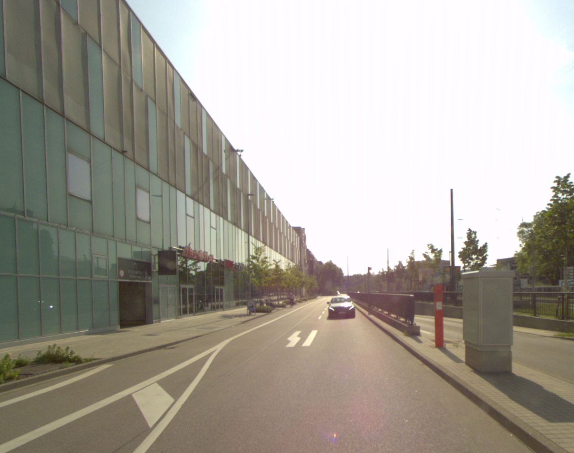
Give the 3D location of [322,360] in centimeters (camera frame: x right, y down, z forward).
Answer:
(94, 346, 874)

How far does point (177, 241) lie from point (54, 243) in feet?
35.1

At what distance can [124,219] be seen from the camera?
2057 centimetres

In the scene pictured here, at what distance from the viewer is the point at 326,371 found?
7.32 meters

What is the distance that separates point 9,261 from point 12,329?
90.9 inches

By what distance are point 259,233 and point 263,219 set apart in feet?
12.7

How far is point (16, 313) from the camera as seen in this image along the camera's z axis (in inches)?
537

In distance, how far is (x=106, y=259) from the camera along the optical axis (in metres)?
18.7

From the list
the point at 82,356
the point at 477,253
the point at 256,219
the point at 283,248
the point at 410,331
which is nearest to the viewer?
the point at 410,331

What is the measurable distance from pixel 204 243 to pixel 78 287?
48.7 ft

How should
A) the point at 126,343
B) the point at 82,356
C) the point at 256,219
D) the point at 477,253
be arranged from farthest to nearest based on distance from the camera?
the point at 256,219 → the point at 477,253 → the point at 126,343 → the point at 82,356

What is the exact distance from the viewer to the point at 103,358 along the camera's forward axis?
36.2 ft

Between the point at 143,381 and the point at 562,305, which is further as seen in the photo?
the point at 562,305

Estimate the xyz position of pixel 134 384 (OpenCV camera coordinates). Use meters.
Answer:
(-3.13, 3.33, 7.53)

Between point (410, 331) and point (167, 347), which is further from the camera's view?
point (167, 347)

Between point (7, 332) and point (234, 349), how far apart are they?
763cm

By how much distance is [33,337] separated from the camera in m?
14.1

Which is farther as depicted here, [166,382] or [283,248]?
[283,248]

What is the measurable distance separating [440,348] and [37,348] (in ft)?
44.9

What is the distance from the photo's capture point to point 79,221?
17.4 meters

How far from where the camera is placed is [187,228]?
28087 millimetres

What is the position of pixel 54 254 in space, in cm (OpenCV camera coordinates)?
(-891, 130, 1574)

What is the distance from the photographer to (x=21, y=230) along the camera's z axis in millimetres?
14502
